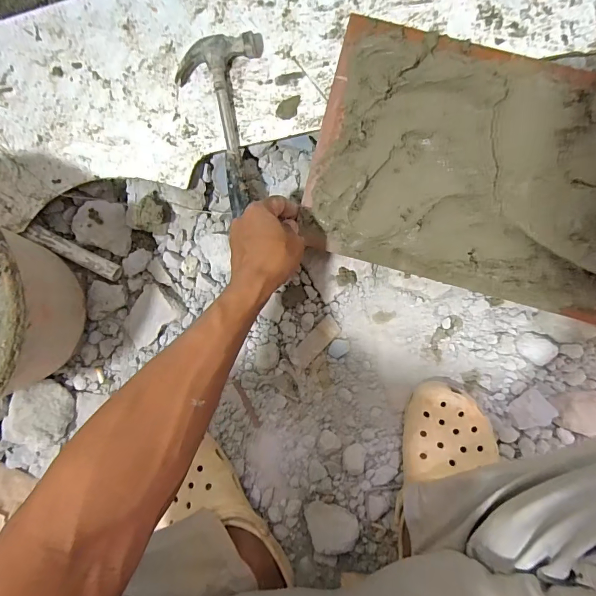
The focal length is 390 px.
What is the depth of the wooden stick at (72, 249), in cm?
52.2
